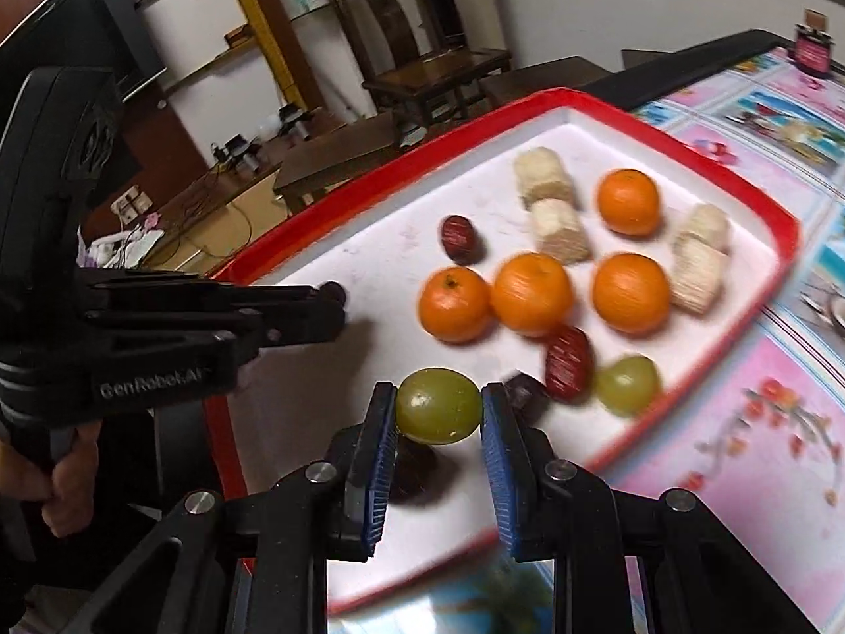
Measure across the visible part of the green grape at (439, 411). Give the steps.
Real span ≈ 2.2 cm
Edges: (439, 368), (439, 444)
Span in pixels = 444 - 368 = 76 px
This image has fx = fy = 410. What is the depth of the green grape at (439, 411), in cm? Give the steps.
Distance = focal length × real span / span in pixels = 410 × 2.2 / 76 = 11.9 cm
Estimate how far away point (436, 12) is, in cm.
142.1
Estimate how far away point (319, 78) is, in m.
1.682
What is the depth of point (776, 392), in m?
0.129
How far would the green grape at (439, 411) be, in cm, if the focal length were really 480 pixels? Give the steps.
Distance = focal length × real span / span in pixels = 480 × 2.2 / 76 = 13.9 cm
